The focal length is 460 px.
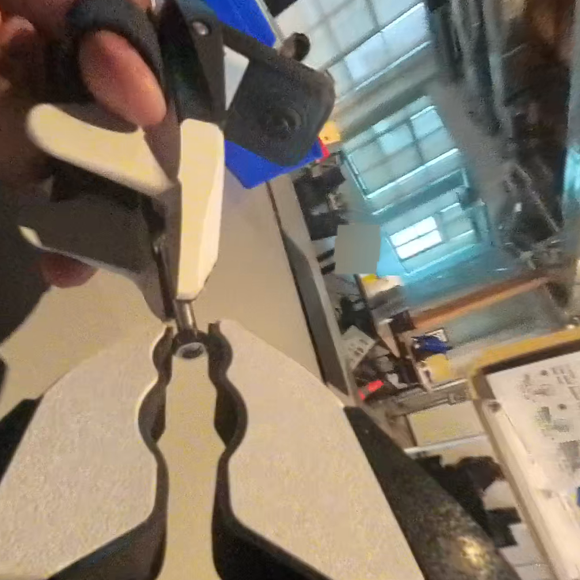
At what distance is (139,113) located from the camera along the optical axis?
14.3cm

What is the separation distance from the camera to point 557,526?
0.53m

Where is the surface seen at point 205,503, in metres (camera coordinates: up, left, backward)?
(-0.127, 0.051, -0.254)

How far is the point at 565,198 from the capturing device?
16.678 feet

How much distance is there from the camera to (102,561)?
57 millimetres

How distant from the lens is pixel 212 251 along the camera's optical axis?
0.481ft

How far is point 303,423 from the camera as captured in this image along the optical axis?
3.46 inches

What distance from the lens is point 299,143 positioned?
0.26 m

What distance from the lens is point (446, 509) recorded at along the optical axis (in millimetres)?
75

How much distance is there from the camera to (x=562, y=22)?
16.962ft
